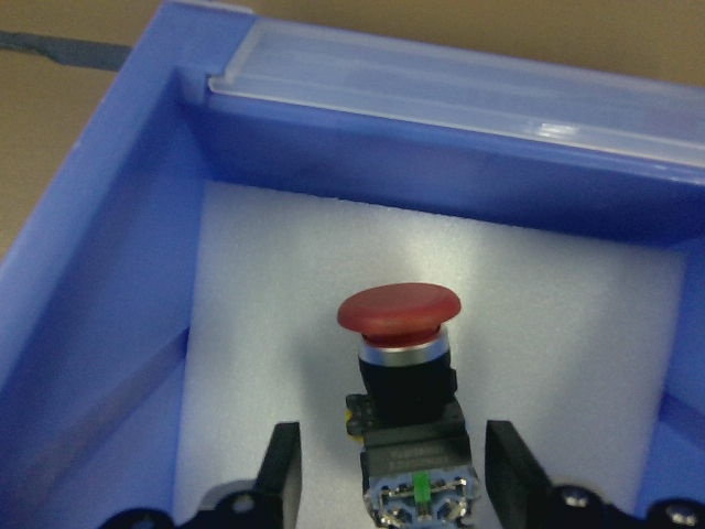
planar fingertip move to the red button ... 0 cm to the right / 4 cm up
